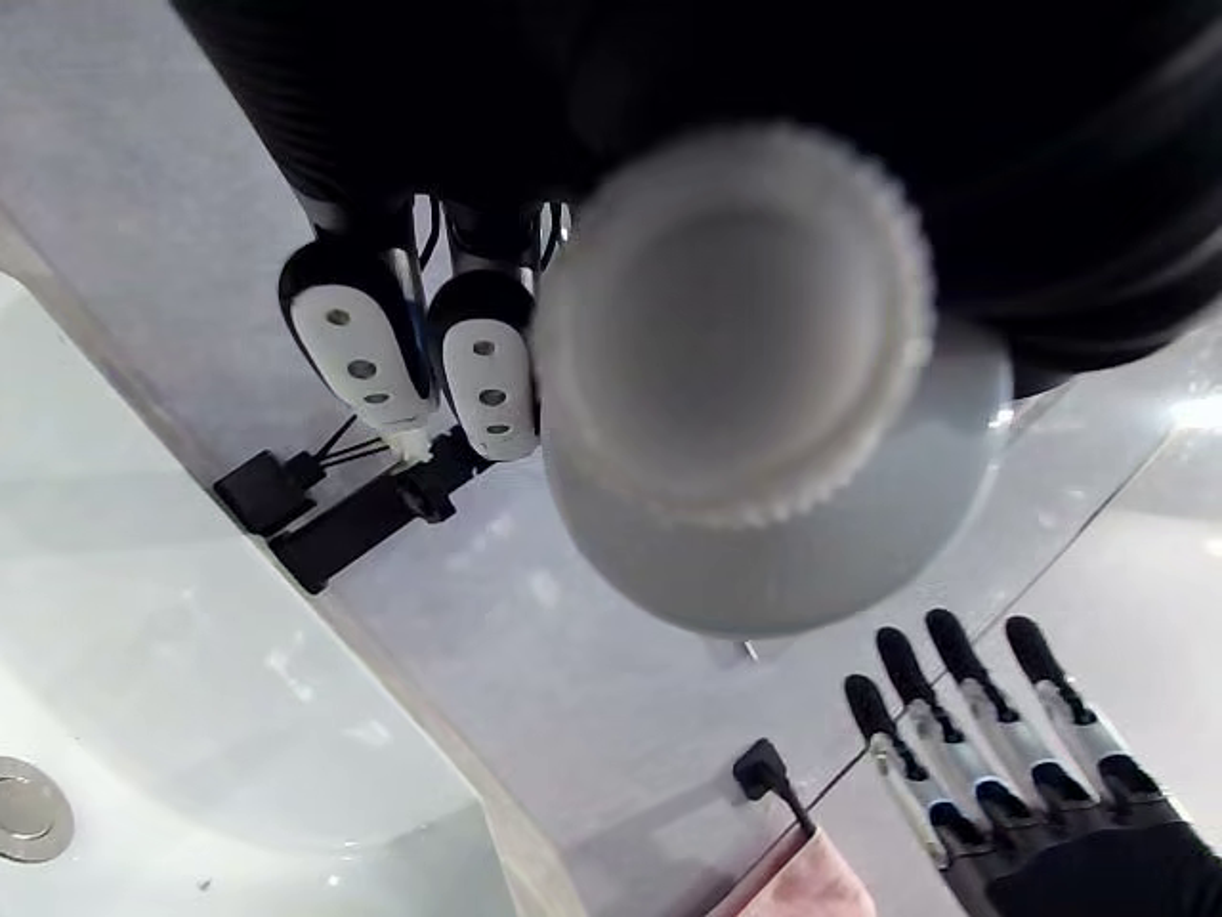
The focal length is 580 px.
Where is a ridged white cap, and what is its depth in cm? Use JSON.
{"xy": [736, 316], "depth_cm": 5.3}
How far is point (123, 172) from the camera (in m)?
0.39
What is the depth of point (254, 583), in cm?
35.0
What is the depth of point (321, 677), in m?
0.36
